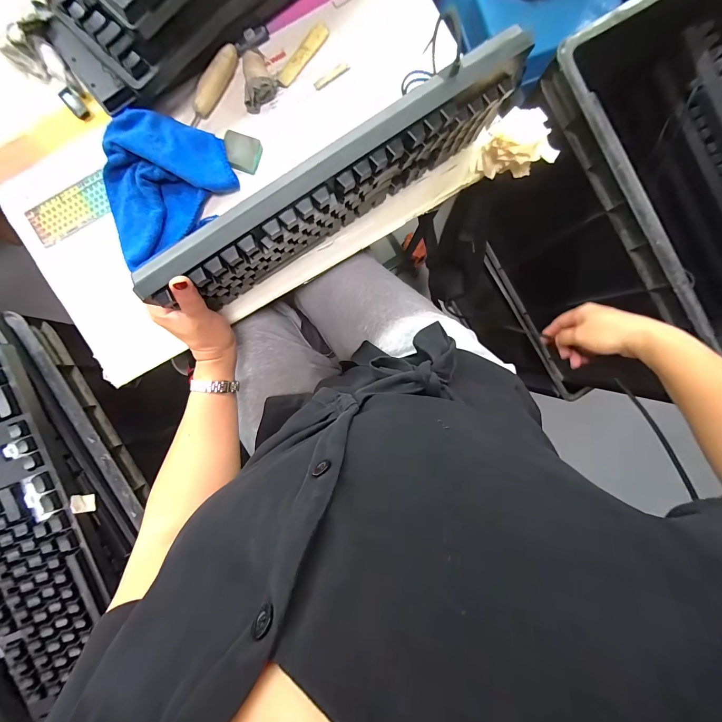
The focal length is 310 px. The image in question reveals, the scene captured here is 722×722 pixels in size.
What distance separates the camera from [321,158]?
0.291 metres

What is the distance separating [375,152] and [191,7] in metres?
0.274

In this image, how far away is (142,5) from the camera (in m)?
0.310

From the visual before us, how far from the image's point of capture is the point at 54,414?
374mm

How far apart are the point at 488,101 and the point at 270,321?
38.6cm

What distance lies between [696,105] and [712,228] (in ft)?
0.672

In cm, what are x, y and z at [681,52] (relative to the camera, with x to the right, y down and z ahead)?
(47.5, -45.7, 45.5)

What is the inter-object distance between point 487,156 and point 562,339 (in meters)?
0.272

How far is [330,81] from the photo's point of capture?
0.413 m

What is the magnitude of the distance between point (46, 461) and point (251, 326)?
0.280 metres

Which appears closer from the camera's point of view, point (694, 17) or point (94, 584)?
point (94, 584)

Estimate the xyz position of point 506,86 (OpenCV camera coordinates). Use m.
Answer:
(0.152, -0.286, 0.320)

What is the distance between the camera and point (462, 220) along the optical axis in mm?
538

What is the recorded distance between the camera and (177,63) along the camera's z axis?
361 mm

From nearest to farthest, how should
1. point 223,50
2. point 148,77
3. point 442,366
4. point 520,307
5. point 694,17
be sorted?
point 442,366 → point 148,77 → point 223,50 → point 694,17 → point 520,307

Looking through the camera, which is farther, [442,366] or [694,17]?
[694,17]

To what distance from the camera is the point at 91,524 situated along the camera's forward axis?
0.370 meters

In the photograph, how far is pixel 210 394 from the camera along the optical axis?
1.188ft

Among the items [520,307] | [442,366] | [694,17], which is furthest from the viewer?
[520,307]

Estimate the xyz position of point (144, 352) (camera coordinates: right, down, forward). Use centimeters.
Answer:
(-35.0, -1.3, 49.6)

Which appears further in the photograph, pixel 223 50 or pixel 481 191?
pixel 481 191

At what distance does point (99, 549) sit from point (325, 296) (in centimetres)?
42.8

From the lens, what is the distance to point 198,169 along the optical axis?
0.383 m
